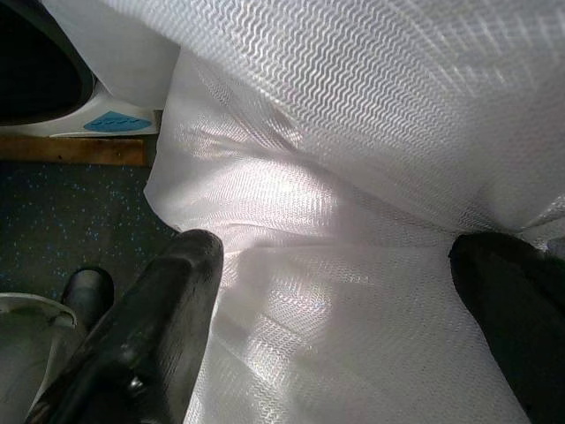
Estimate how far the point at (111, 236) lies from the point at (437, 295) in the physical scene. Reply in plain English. Between the point at (437, 295) and the point at (111, 236), the distance is 59.6 cm.
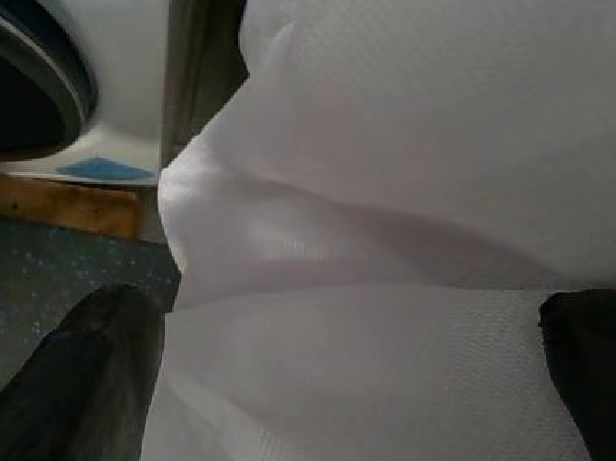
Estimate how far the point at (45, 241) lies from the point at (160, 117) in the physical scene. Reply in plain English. Between the point at (160, 117) and the point at (45, 241), the distance is 28.8 cm.
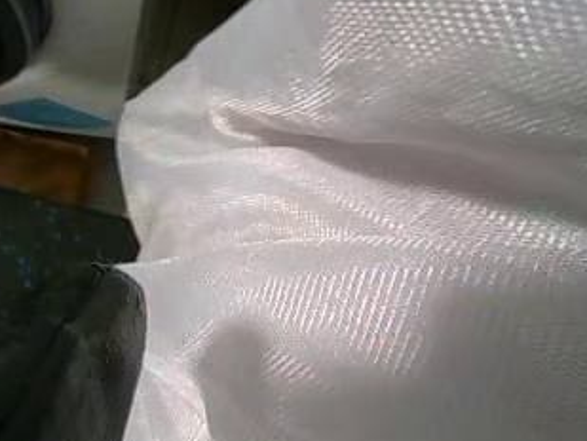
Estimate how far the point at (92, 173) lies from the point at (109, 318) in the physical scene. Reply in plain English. Between the point at (109, 318) and the point at (92, 173), the distance is 70.2 cm.
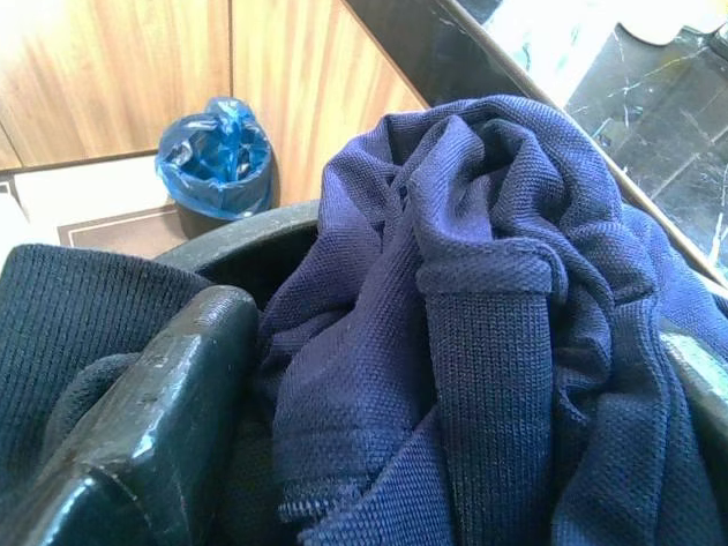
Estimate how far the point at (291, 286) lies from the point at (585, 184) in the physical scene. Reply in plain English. Between the point at (585, 184) and the point at (291, 286), the distance is 6.2 cm.
